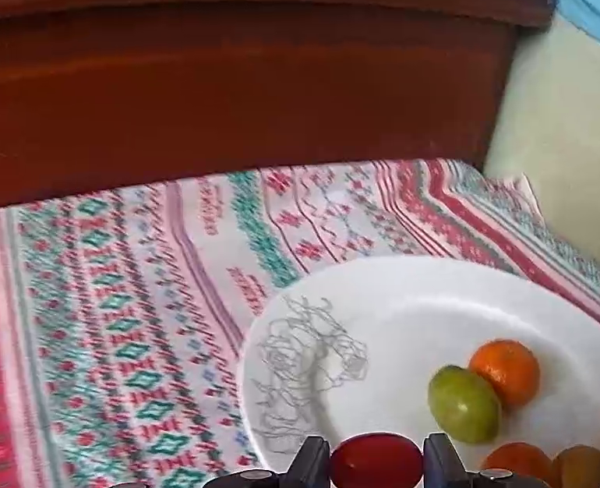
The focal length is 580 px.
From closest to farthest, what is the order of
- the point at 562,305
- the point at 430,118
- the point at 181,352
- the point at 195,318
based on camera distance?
the point at 181,352 < the point at 195,318 < the point at 562,305 < the point at 430,118

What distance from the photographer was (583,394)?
0.256 m

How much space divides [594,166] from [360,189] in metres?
0.175

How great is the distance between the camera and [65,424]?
21.6 centimetres

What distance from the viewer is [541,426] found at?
237 millimetres

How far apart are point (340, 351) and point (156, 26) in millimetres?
191

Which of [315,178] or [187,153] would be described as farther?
[315,178]

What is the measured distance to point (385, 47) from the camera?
0.359 metres

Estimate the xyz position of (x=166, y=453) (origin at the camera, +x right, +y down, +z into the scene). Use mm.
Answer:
(-54, 79, 211)

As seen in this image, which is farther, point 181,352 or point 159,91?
point 159,91

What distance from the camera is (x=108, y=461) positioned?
20.2cm

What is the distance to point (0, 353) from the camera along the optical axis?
0.797 feet

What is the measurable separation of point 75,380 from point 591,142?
369 millimetres

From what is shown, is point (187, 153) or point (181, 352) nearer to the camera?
point (181, 352)

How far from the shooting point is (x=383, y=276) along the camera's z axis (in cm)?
31.1

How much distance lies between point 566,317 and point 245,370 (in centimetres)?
18.1

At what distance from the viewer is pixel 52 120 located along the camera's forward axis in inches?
11.22

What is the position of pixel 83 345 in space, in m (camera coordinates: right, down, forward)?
(-0.102, 0.045, 0.254)

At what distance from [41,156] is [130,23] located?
84 mm

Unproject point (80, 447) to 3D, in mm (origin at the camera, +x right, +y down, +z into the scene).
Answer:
(-89, 77, 207)

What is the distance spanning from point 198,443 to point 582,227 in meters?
0.327

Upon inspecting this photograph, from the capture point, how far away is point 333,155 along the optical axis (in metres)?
0.389

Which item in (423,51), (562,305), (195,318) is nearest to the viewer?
(195,318)
